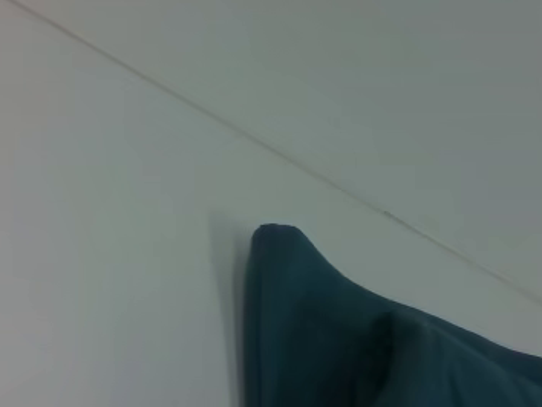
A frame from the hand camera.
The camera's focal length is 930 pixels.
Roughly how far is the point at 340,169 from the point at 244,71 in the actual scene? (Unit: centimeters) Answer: 5.0 cm.
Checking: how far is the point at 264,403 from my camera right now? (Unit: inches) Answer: 9.5 in.
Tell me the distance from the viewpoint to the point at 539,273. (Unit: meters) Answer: 0.384 m.
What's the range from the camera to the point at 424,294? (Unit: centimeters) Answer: 32.2 cm.
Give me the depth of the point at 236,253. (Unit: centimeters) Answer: 27.4 cm.
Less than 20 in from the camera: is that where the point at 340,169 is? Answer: Yep.
